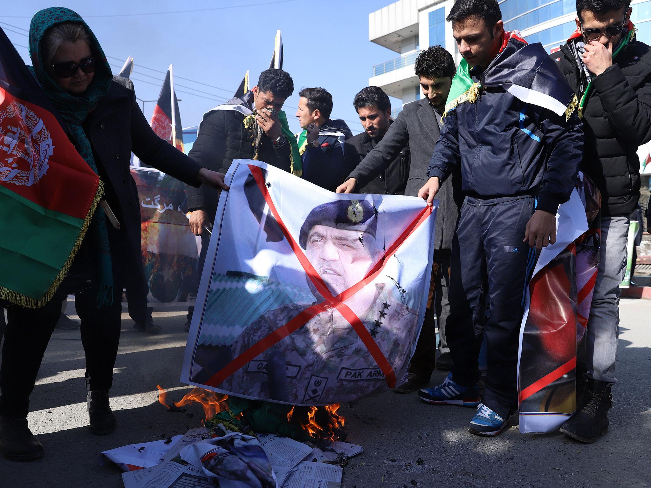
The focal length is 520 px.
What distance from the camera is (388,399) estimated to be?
310cm

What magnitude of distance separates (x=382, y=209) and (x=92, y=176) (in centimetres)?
141

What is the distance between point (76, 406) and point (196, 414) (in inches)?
29.4

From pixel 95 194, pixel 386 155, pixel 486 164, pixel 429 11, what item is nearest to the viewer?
pixel 95 194

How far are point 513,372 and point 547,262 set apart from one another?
0.59 m

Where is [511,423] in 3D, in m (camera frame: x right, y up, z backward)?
(0.98, -0.94, -2.75)

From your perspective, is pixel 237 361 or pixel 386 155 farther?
pixel 386 155

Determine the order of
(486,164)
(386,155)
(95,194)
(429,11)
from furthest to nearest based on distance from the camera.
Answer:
(429,11), (386,155), (486,164), (95,194)

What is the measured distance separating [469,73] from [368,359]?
1.61 metres

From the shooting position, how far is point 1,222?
2.01m

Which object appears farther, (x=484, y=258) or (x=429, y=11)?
(x=429, y=11)

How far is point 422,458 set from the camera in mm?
2287

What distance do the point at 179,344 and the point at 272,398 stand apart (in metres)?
2.48

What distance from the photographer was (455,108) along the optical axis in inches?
113

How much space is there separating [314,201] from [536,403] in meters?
1.47

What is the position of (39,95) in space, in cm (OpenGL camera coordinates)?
(-117, 61, -214)

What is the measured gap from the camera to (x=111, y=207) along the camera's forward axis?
2.50 m

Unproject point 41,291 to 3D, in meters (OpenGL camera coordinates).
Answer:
(-1.15, -0.19, -2.12)

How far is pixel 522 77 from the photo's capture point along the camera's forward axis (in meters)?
2.53

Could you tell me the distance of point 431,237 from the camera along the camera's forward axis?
2.83 metres

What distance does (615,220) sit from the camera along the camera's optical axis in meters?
2.69

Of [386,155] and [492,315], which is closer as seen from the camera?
[492,315]

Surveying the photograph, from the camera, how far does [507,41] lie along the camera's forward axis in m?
2.69
